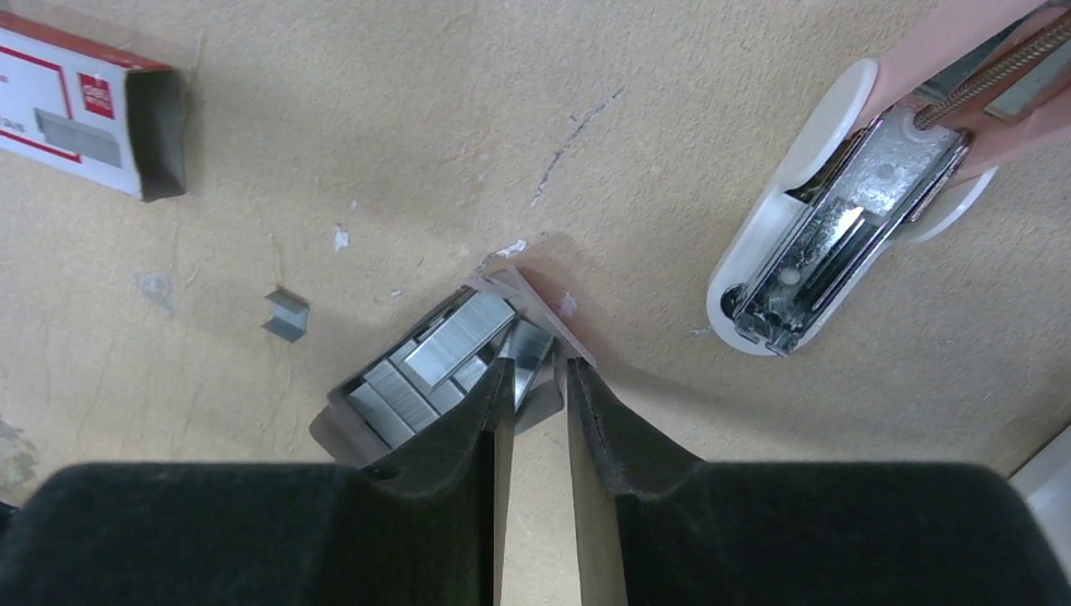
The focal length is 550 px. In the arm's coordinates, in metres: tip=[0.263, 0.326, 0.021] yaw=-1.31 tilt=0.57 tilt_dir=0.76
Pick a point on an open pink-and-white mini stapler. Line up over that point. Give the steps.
Open pink-and-white mini stapler: at (821, 215)
Spot straight below the gripper: (542, 363)
Error right in the image ≈ 0.061 m
Error up in the image ≈ 0.048 m
Image right, in the arm's axes = (cos(yaw), sin(yaw)) = (cos(-1.31), sin(-1.31)) = (0.258, -0.966)
Image up, in the arm's axes = (-sin(yaw), cos(yaw)) = (0.966, 0.258)
Move = error right × image right + error up × image up = 0.061 × (0.258, -0.966) + 0.048 × (0.966, 0.258) = (0.062, -0.047) m
Goal = tip + move = (0.263, 0.326) + (0.062, -0.047) = (0.325, 0.279) m
Distance to move = √(0.062² + (-0.047)²) = 0.078 m
Lined up already (within 0.02 m)? 0.078 ≥ 0.02, so no
